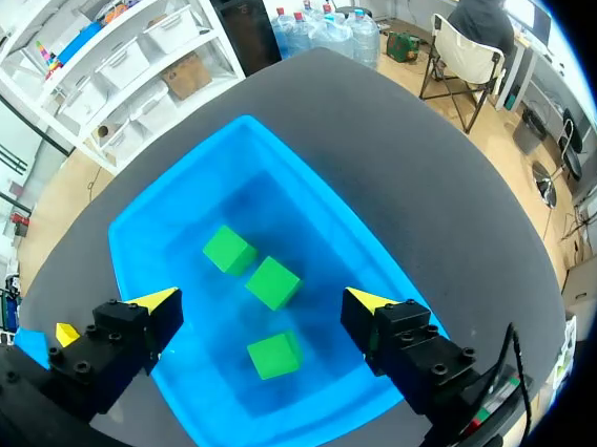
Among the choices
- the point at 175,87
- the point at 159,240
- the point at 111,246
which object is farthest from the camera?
the point at 175,87

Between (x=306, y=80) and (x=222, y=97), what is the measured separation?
135mm

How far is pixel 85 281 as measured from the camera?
22.2 cm

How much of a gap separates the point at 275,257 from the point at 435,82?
1699mm

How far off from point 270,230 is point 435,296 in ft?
0.535

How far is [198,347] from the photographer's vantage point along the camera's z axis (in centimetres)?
16.8

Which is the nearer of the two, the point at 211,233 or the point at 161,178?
the point at 161,178

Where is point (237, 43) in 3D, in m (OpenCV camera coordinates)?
(-0.351, -1.151, 1.031)

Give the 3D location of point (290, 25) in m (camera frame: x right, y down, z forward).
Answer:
(0.000, -1.315, 1.043)

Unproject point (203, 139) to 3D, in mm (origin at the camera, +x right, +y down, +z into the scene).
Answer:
(-127, -116, 267)

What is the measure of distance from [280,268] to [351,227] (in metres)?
0.062

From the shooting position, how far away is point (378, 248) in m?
0.117

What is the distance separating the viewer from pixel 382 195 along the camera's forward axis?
0.201 metres

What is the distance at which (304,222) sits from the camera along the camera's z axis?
0.646 feet

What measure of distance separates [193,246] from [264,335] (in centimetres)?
11.2

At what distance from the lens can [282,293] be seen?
0.150 m

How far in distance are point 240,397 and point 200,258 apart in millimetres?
142

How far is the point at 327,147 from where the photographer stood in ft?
0.750

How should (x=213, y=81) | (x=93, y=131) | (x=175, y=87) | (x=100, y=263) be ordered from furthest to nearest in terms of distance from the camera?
(x=213, y=81), (x=175, y=87), (x=93, y=131), (x=100, y=263)

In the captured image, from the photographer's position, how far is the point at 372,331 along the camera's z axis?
8.1 centimetres

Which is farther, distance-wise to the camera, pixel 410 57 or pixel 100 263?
pixel 410 57

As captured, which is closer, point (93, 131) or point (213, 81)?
point (93, 131)

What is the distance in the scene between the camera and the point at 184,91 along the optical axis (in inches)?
45.37
